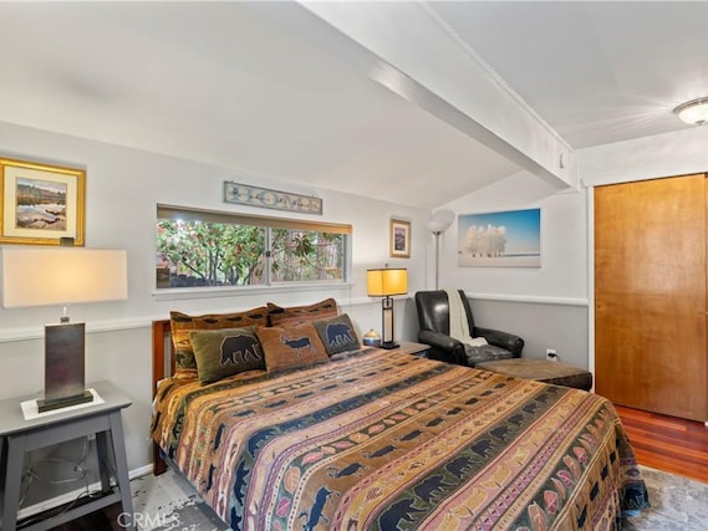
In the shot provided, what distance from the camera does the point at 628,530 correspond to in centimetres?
189

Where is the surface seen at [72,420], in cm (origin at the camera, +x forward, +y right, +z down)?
(169, -130, 72)

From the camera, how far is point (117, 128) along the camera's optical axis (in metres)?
2.12

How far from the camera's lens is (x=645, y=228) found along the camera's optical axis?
3415 mm

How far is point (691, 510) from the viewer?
80.5 inches

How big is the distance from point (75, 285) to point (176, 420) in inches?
34.6

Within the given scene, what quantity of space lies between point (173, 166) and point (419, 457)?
2.30 metres

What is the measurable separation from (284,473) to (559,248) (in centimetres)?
364

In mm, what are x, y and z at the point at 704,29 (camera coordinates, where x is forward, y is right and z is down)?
(1797, 1677, -1132)

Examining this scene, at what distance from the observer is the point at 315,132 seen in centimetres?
258

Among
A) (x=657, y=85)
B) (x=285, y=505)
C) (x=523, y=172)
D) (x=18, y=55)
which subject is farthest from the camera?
(x=523, y=172)

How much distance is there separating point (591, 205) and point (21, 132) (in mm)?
4461

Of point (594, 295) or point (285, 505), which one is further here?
point (594, 295)

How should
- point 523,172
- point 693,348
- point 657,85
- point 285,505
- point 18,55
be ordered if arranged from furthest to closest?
point 523,172 → point 693,348 → point 657,85 → point 18,55 → point 285,505

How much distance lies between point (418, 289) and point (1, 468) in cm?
384

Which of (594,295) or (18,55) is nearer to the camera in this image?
(18,55)

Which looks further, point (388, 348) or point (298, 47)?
point (388, 348)

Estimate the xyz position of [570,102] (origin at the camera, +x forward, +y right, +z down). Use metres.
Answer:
(2.55, 1.48, -1.12)

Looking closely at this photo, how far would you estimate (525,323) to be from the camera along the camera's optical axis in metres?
4.15

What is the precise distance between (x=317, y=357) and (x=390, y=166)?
182 centimetres

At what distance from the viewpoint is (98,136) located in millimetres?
2126

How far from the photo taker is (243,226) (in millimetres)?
2985

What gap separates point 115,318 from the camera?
2213 mm
